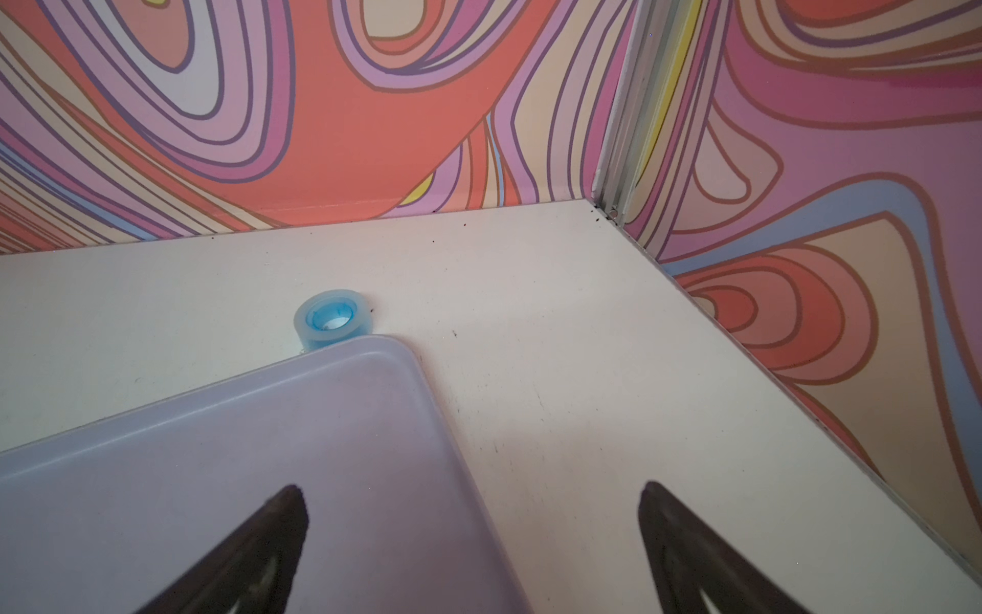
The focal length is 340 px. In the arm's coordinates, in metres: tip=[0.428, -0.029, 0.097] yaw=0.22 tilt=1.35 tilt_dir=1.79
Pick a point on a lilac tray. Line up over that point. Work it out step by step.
Lilac tray: pixel (124, 495)
Going straight down, the gripper lands at: (472, 598)
Offset right in the picture ≈ -0.180 m
Offset up in the picture ≈ 0.035 m
Picture right, in the arm's axes = (cos(yaw), sin(yaw)) = (cos(0.22), sin(0.22)) = (0.976, 0.218)
Picture up, in the arm's axes = (-sin(yaw), cos(yaw)) = (-0.218, 0.976)
Move = offset right · picture right + offset up · picture up = -0.180 · (0.976, 0.218) + 0.035 · (-0.218, 0.976) = (-0.183, -0.005) m
Goal = tip + move = (0.428, -0.029) + (-0.183, -0.005) = (0.245, -0.034) m
Length of the move = √((-0.183)² + (-0.005)²) = 0.183 m
Lined up already (within 0.02 m)? 0.183 ≥ 0.02, so no
